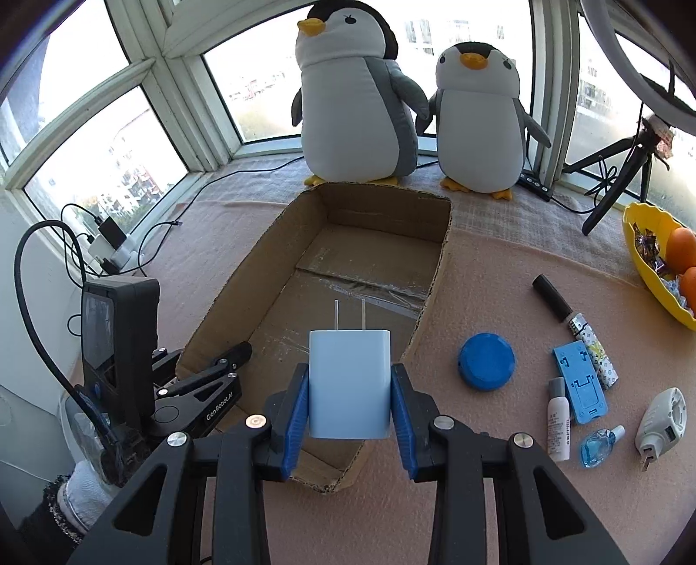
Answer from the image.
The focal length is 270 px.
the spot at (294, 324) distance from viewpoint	0.265 m.
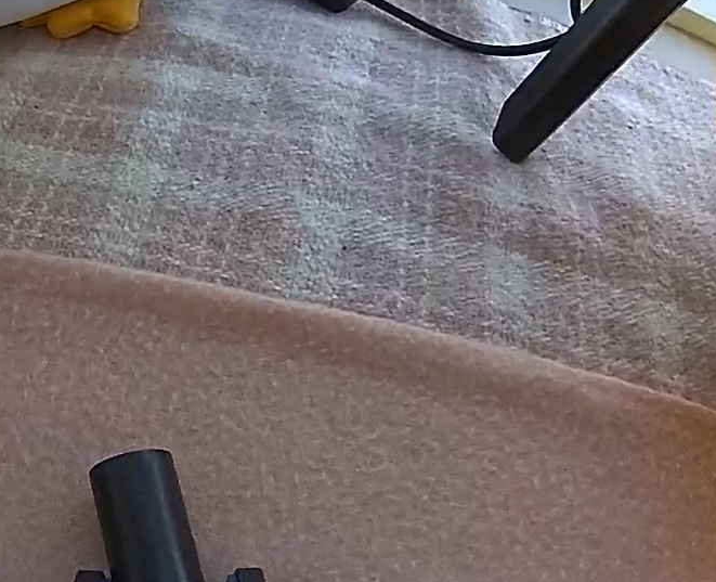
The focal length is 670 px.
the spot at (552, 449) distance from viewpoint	0.146 m.
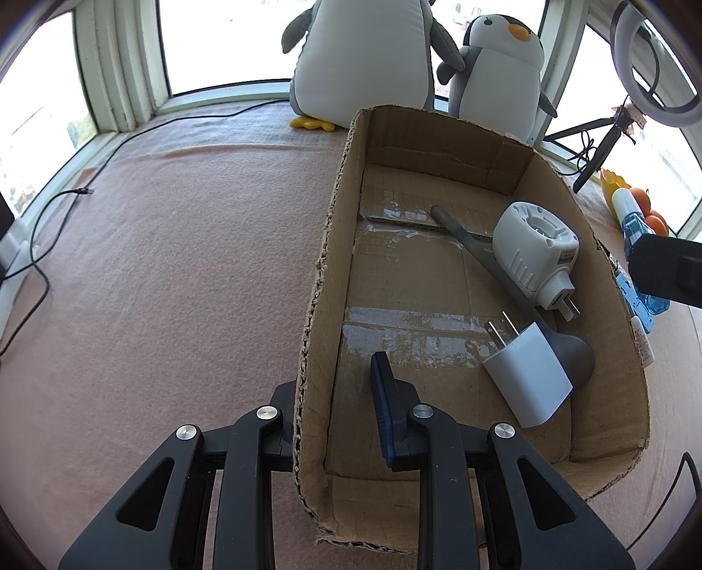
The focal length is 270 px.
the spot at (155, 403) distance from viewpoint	0.112 m.
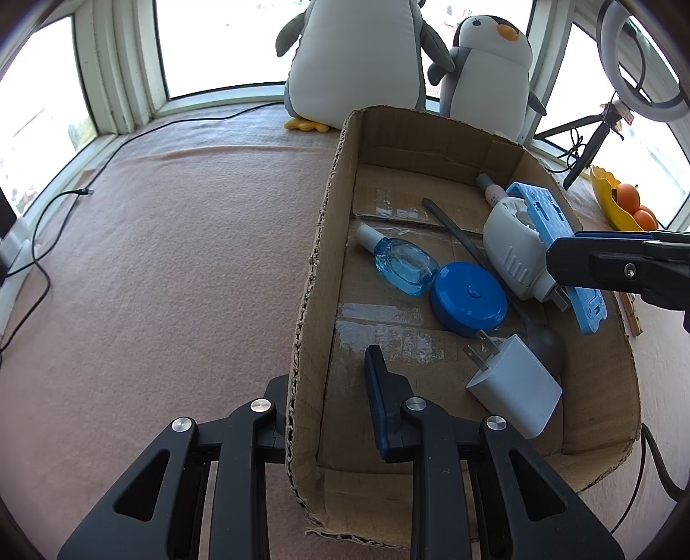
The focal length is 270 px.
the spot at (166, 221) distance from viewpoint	0.186 m.
